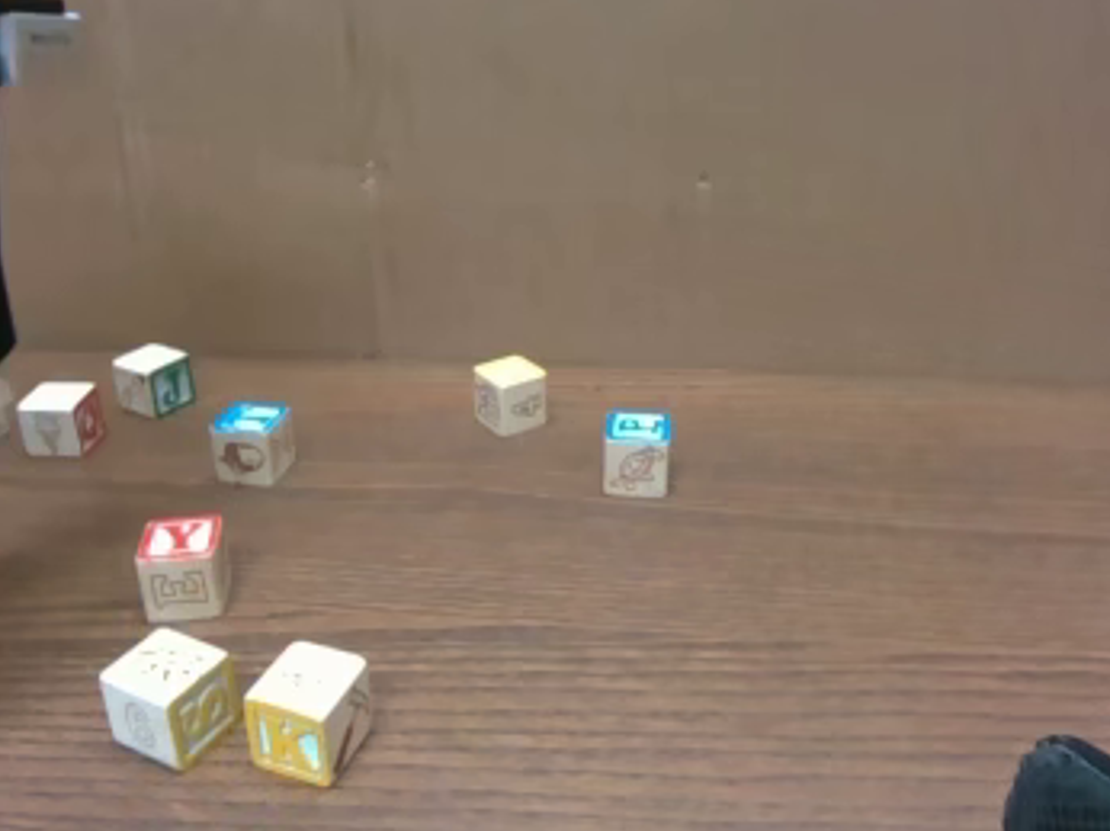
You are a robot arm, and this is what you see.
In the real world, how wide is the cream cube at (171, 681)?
1.7 inches
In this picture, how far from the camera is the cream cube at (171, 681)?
13.2 inches
